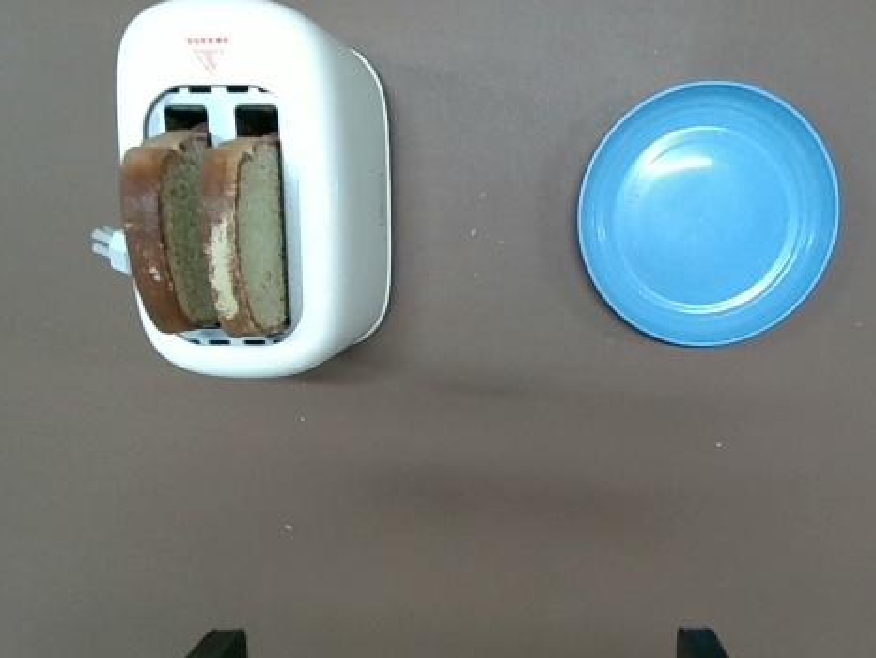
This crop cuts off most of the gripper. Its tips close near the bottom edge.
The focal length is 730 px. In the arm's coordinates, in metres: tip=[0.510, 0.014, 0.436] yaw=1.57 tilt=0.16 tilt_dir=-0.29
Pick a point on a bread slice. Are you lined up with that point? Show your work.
Bread slice: pixel (158, 181)
Spot straight below the gripper: (521, 315)
Error right in the picture ≈ -0.173 m
Error up in the picture ≈ 0.108 m
Picture right, in the arm's axes = (cos(yaw), sin(yaw)) = (cos(1.57), sin(1.57)) = (0.001, 1.000)
Picture up, in the arm's axes = (-sin(yaw), cos(yaw)) = (-1.000, 0.001)
Move = error right * picture right + error up * picture up = -0.173 * (0.001, 1.000) + 0.108 * (-1.000, 0.001) = (-0.108, -0.173) m
New position = tip + move = (0.510, 0.014) + (-0.108, -0.173) = (0.402, -0.159) m
Length of the move = sqrt((-0.108)^2 + (-0.173)^2) = 0.204 m
Lined up (within 0.02 m)? 0.204 >= 0.02, so no
